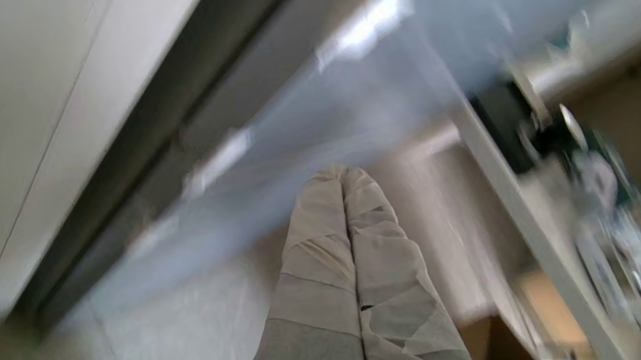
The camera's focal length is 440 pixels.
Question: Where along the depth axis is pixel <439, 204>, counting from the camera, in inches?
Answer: 93 inches.

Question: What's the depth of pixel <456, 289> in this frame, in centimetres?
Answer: 209 centimetres.

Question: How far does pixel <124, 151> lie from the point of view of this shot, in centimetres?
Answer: 50 centimetres.

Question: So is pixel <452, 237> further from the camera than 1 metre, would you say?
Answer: Yes.

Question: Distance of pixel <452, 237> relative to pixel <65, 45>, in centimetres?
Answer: 217 centimetres.

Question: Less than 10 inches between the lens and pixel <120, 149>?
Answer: No.

